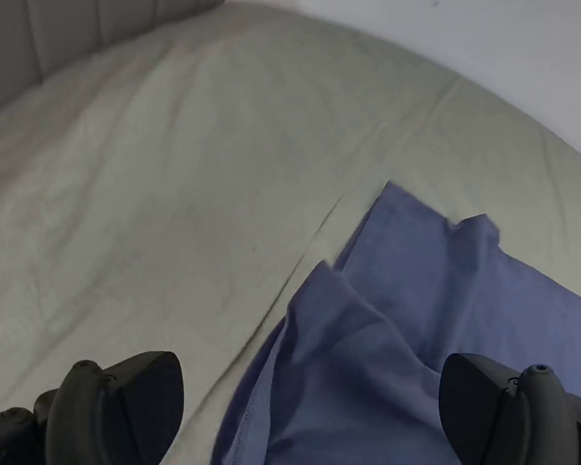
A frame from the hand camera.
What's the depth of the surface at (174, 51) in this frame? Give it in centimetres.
44.1cm
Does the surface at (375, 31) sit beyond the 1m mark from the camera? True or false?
false
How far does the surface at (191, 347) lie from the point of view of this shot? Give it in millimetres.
191mm
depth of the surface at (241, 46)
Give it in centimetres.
47.9cm
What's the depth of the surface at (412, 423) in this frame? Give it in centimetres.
17.0cm
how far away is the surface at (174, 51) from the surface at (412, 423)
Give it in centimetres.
61.3cm
